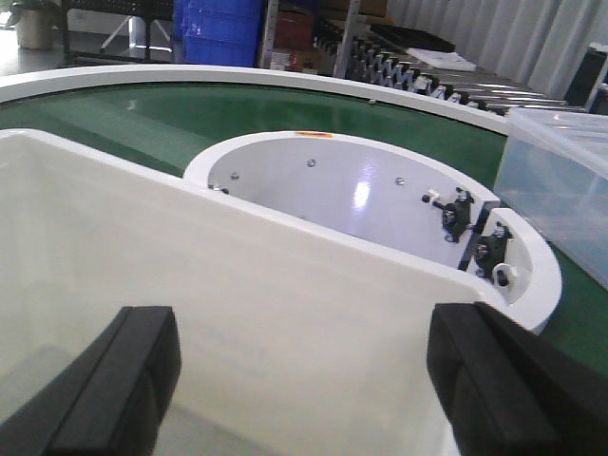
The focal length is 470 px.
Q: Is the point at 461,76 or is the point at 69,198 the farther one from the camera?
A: the point at 461,76
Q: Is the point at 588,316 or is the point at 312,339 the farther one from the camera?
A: the point at 588,316
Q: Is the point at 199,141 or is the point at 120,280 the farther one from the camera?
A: the point at 199,141
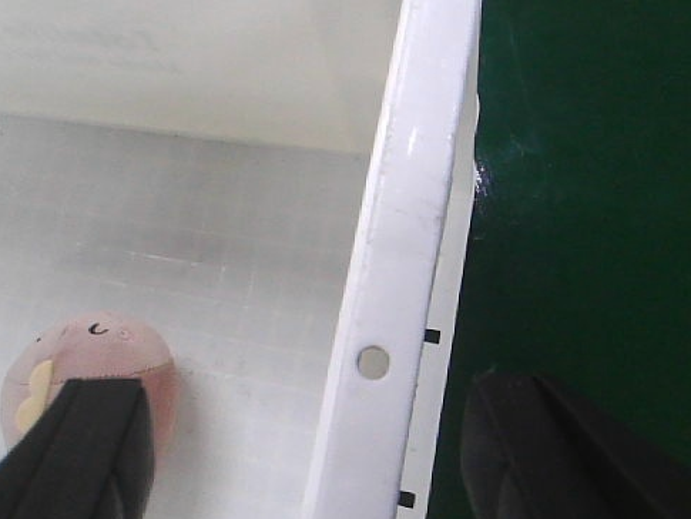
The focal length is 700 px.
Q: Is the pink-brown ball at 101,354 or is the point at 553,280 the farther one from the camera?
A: the point at 553,280
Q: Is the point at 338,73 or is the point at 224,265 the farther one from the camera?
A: the point at 224,265
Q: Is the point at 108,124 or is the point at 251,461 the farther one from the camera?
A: the point at 108,124
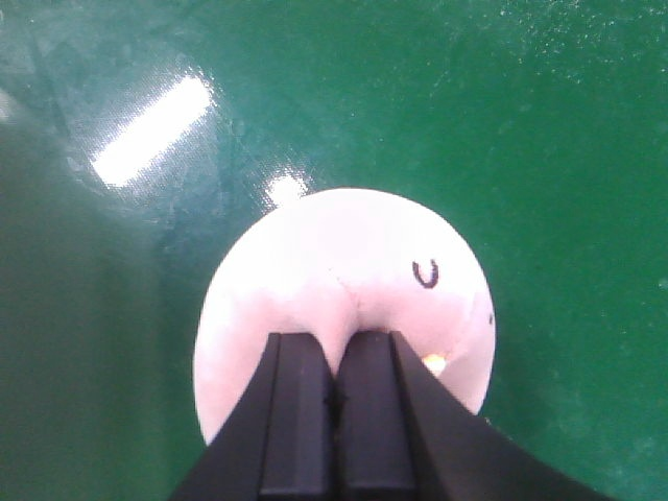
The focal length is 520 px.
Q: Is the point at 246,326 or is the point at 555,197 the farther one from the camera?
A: the point at 555,197
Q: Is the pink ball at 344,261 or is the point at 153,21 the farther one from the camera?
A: the point at 153,21
